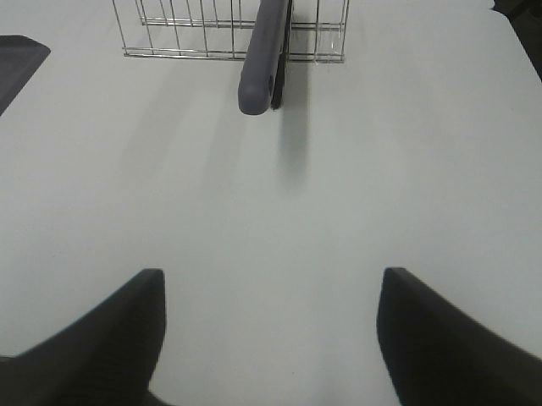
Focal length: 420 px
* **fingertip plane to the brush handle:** 250 mm
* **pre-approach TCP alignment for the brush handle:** 6 mm left and 29 mm up
